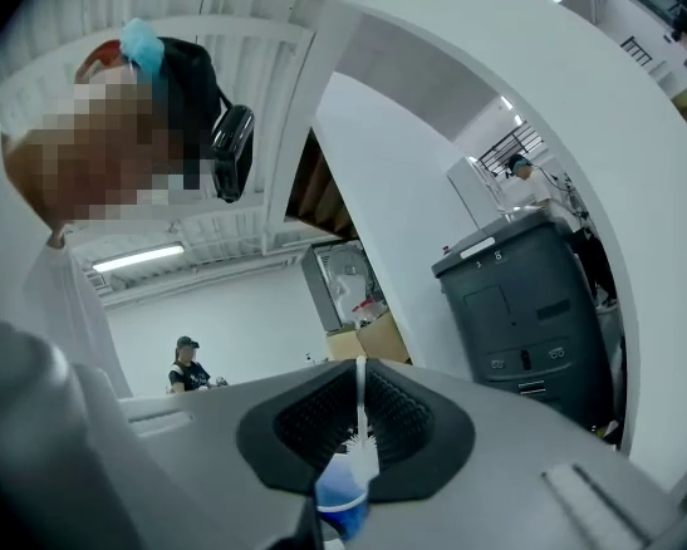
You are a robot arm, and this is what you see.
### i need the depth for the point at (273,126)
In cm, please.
Its depth is about 122.5 cm.

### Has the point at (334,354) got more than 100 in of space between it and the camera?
nope

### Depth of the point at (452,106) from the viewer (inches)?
112.9 in from the camera.

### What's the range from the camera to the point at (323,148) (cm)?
108.5 cm.

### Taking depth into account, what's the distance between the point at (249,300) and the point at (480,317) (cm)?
It's about 329.0 cm.

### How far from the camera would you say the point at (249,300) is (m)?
The camera is 3.112 m from the point at (249,300).

